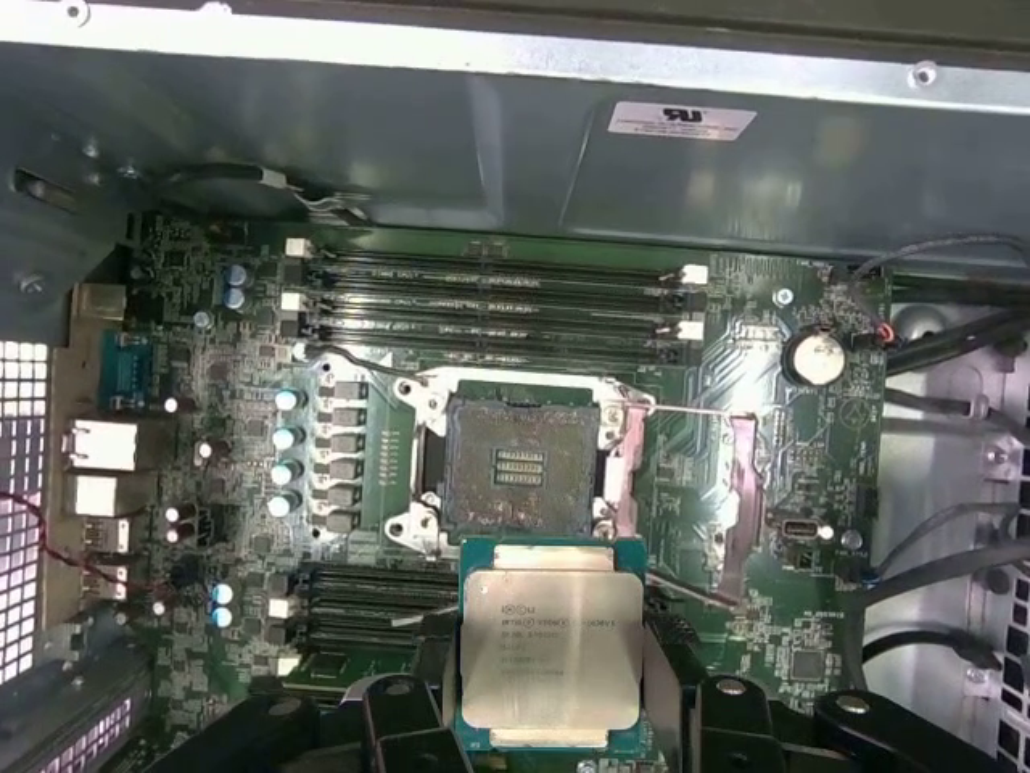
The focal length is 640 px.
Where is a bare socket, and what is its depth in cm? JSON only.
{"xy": [515, 467], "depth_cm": 25.3}
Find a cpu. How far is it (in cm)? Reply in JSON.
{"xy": [551, 657], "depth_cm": 14.6}
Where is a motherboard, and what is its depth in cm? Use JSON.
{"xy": [179, 274], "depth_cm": 25.6}
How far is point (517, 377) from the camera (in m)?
0.26
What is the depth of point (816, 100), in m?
0.11
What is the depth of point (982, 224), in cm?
20.1
